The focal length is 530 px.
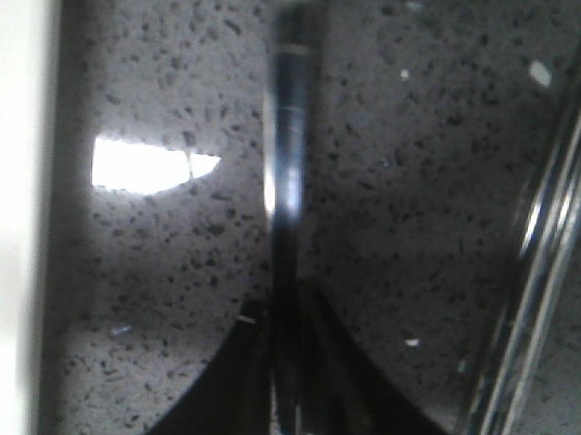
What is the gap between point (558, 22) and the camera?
0.354ft

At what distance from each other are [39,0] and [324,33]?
5.5 cm

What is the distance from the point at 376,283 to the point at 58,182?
0.241 ft

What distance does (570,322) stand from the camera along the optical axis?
128 mm

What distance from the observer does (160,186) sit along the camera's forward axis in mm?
115

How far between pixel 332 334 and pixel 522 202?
5.5 centimetres

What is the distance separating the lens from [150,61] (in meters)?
0.107

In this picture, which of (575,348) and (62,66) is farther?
(575,348)

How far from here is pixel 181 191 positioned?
11.6 cm

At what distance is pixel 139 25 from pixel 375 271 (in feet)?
0.239

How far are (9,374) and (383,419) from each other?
9.6cm

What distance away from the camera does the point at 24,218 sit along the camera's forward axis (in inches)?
4.48

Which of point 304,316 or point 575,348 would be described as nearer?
point 304,316

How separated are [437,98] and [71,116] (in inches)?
3.00

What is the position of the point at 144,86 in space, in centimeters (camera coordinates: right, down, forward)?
(-3.0, -2.7, 10.9)

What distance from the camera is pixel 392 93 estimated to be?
0.364 ft

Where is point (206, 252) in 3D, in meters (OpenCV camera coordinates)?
(-0.019, 0.008, 0.120)

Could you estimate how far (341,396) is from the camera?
0.253ft

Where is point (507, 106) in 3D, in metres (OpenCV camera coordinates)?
(0.045, -0.023, 0.113)

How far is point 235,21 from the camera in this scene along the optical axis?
10.6 cm
